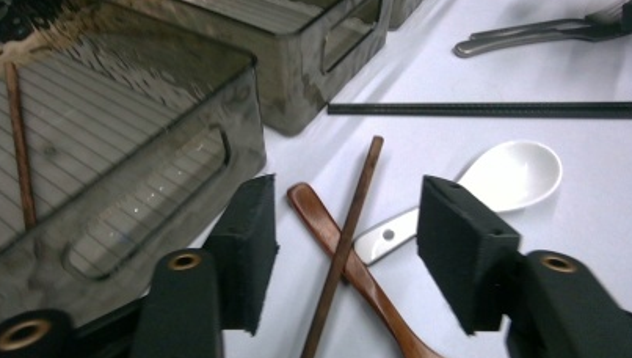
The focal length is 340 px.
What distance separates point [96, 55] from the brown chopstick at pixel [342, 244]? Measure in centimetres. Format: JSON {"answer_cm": 24.0}
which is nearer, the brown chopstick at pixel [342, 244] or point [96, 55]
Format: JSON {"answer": "brown chopstick at pixel [342, 244]"}
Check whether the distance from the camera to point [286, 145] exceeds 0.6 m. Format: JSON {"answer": false}
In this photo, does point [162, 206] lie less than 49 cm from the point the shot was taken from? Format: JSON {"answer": true}
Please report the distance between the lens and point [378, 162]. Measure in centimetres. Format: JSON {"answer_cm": 22.8}
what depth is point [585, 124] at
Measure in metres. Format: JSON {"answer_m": 0.251}
